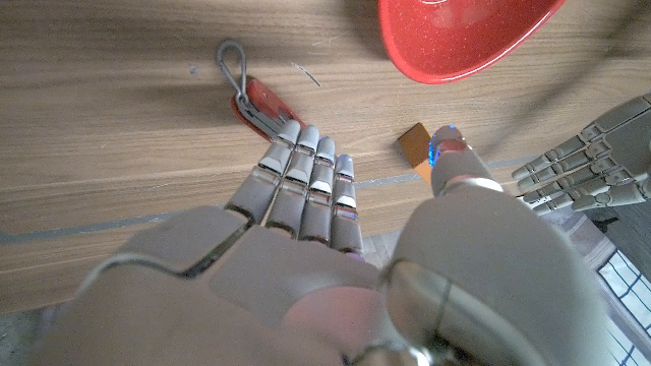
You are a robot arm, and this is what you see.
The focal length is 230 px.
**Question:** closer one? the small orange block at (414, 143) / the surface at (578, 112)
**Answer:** small orange block at (414, 143)

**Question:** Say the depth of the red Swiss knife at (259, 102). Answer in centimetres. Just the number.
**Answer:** 19.2

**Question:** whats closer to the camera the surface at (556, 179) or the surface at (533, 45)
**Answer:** surface at (533, 45)

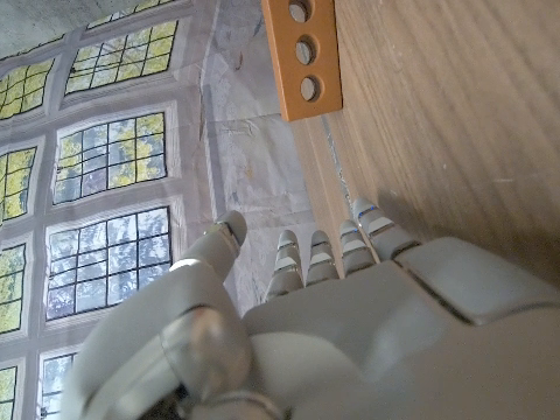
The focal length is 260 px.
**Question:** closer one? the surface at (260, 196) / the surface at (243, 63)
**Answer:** surface at (260, 196)

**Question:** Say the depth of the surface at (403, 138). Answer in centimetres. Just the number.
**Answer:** 15.0

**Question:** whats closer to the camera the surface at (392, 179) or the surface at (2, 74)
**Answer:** surface at (392, 179)

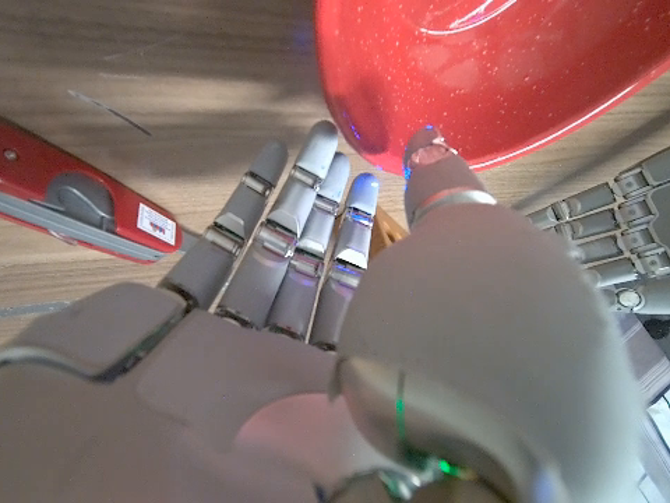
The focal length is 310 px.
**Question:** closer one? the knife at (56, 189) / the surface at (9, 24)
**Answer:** surface at (9, 24)

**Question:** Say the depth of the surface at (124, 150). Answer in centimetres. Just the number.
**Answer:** 15.9

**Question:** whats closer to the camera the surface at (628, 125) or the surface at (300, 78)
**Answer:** surface at (300, 78)

